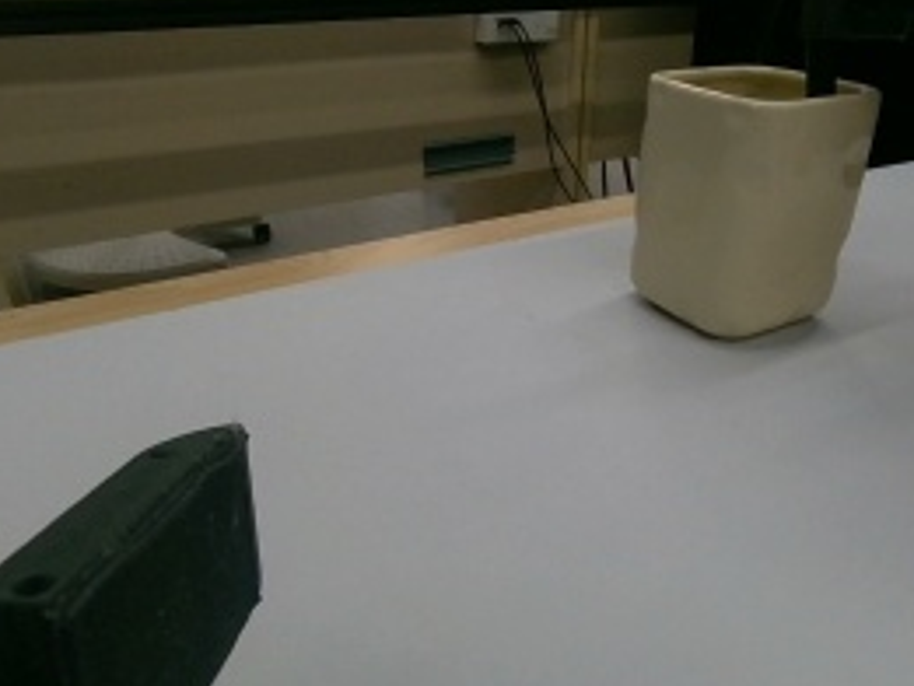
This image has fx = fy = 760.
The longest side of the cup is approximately 13 cm.
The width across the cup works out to 10 cm.
